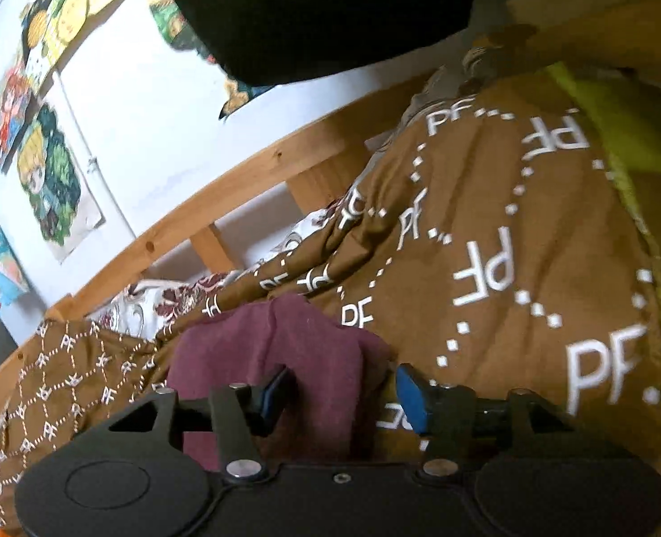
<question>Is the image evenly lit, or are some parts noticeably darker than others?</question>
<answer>Unevenly lit, darker toward the top right</answer>
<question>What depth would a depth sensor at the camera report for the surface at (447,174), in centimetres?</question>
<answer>It's roughly 16.2 cm from the lens.</answer>
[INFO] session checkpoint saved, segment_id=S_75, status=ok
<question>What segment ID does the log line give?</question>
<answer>The segment ID is S_75.</answer>
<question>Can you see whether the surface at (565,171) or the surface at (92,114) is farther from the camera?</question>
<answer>My answer is the surface at (92,114).</answer>
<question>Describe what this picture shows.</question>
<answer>A black two-fingered gripper is in front of a maroon cloth and brown fabric printed with white letters, with a wooden rail and colorful pictures on a white wall behind.</answer>
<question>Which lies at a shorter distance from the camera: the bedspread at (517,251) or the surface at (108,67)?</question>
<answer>The bedspread at (517,251) sits closer.</answer>
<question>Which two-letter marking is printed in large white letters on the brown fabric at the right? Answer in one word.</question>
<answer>PF</answer>
